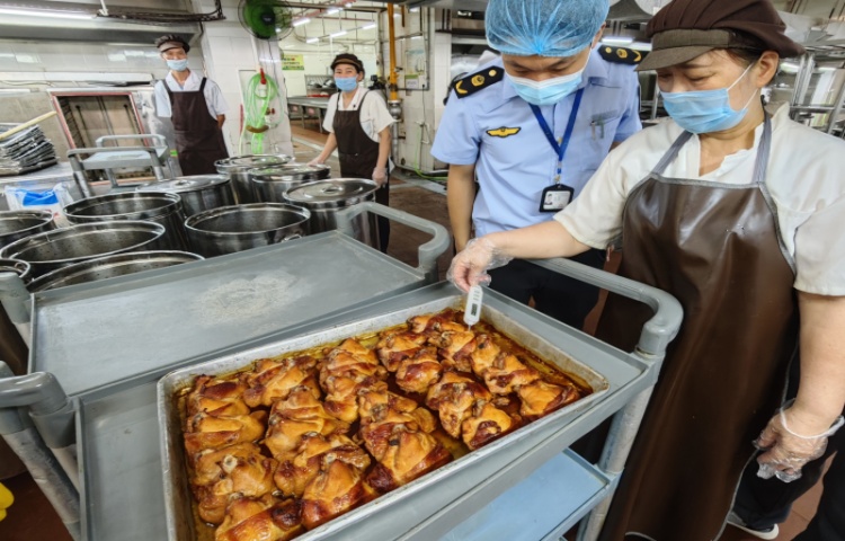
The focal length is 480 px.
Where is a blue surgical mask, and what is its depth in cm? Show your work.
Position in the image: (705, 108)
Edges: (666, 111), (750, 102)
Size in pixels = √((750 − 666)² + (111 − 102)²) = 84 px
Real size ≈ 12.9 cm
Distance = focal length × real size ÷ size in pixels = 480 × 12.9 ÷ 84 = 73.7 cm
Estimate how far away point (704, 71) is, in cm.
70.9
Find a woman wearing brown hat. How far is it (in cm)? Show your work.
Position in the image: (358, 132)
Edges: (343, 53), (385, 251)
Size in pixels = √((385 − 343)² + (251 − 53)²) = 202 px
Real size ≈ 94.3 cm
Distance = focal length × real size ÷ size in pixels = 480 × 94.3 ÷ 202 = 224.1 cm
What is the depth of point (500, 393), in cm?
72.5
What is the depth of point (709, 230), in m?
0.734
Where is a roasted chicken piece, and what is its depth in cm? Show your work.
Position in the image: (313, 461)
Edges: (274, 480), (355, 444)
Size in pixels = √((355 − 274)² + (480 − 444)²) = 89 px
Real size ≈ 11.4 cm
Distance = focal length × real size ÷ size in pixels = 480 × 11.4 ÷ 89 = 61.5 cm
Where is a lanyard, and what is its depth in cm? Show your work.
Position in the image: (566, 134)
Edges: (554, 183), (578, 89)
Size in pixels = √((578 − 554)² + (183 − 89)²) = 97 px
Real size ≈ 21.2 cm
Distance = focal length × real size ÷ size in pixels = 480 × 21.2 ÷ 97 = 104.9 cm
